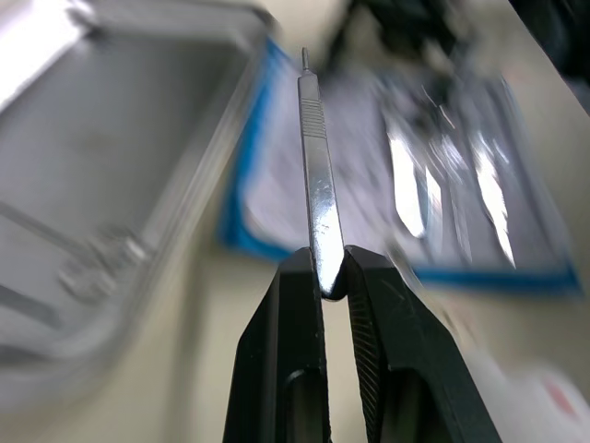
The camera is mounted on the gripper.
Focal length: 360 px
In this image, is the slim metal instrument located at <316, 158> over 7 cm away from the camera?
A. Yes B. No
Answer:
A
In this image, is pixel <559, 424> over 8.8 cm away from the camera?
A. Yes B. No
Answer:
A
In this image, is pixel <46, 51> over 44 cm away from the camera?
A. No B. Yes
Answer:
A
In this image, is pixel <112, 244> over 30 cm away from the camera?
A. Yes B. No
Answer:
B
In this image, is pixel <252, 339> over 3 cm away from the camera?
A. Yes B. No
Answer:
A
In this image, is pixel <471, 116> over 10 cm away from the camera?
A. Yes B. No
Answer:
A
